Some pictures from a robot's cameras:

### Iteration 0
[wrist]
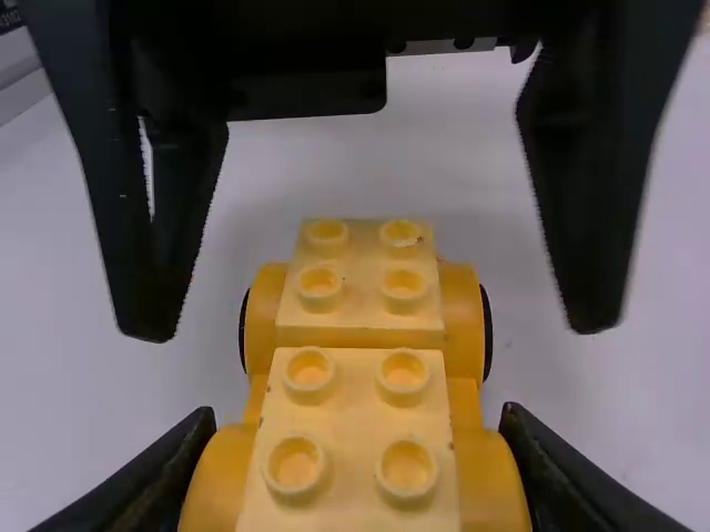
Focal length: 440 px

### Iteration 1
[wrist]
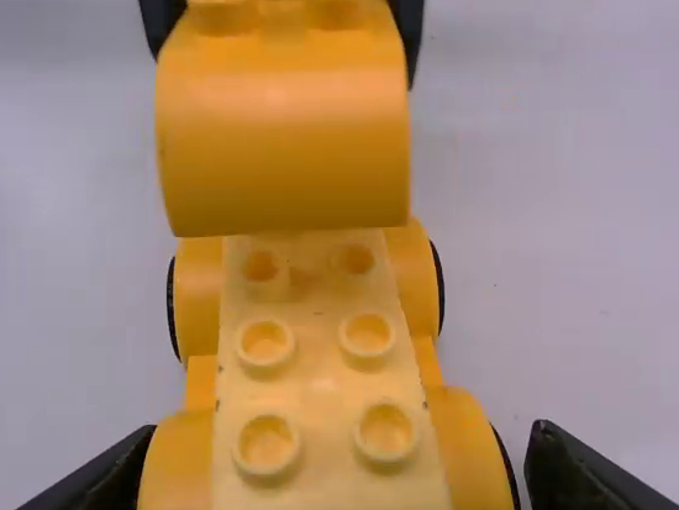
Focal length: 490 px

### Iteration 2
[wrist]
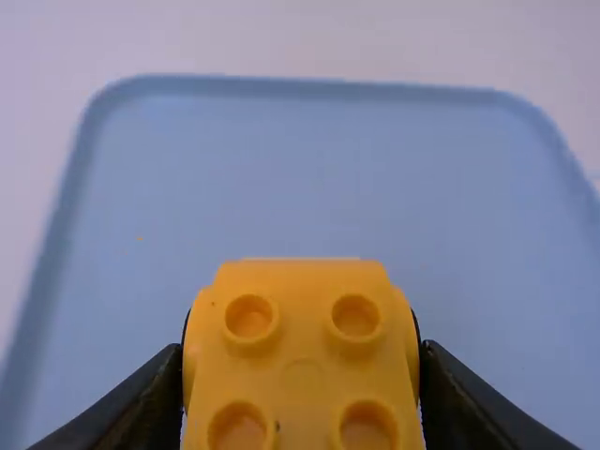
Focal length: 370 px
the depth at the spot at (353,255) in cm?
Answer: 17.6
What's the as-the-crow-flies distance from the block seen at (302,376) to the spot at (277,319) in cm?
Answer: 1.3
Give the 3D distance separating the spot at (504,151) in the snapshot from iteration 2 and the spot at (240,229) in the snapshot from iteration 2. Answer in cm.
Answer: 16.8
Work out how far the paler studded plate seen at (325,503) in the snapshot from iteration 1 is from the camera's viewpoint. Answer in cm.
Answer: 5.6
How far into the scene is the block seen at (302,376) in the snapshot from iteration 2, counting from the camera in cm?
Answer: 7.5
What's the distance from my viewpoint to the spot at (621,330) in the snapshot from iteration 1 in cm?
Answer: 13.0
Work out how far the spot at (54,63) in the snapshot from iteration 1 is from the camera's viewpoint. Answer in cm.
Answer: 23.9
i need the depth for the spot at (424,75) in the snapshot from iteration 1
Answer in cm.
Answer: 23.4
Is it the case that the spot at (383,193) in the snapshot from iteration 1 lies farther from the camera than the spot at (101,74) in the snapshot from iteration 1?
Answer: No.
